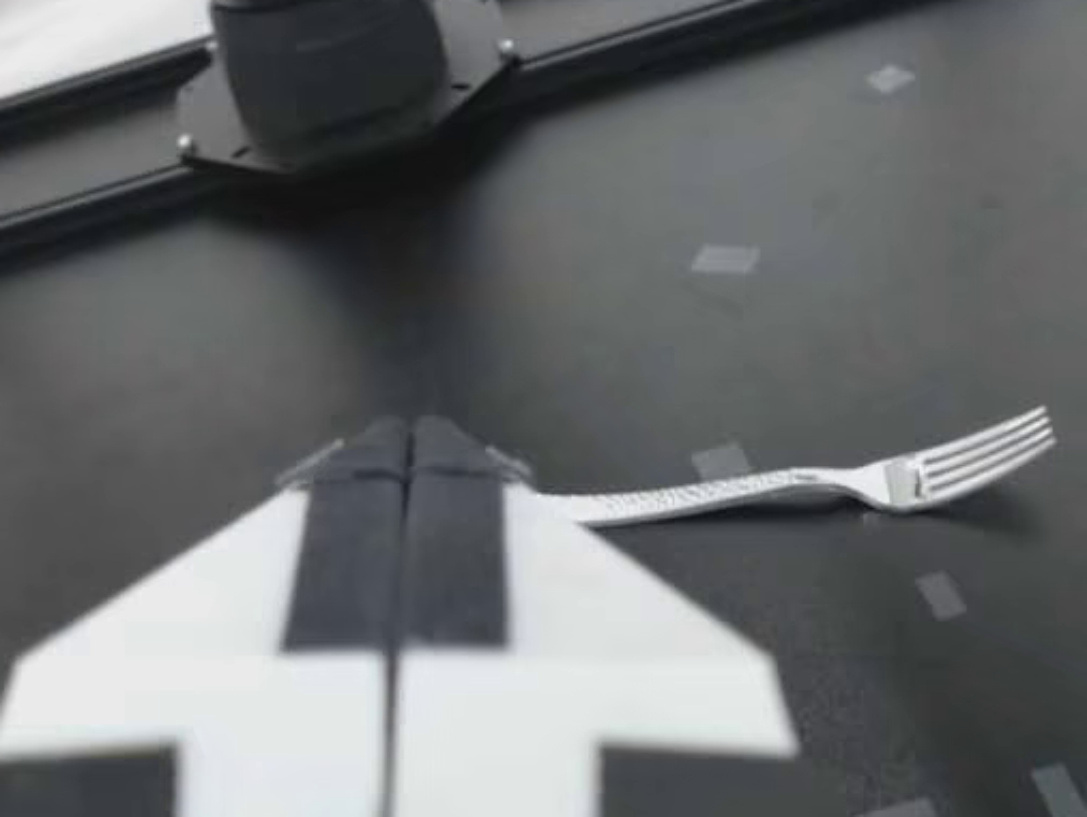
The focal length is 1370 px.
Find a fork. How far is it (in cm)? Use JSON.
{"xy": [787, 489], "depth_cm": 49.2}
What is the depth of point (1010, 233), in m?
0.577
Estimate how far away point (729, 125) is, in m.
0.703
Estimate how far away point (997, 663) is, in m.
0.421
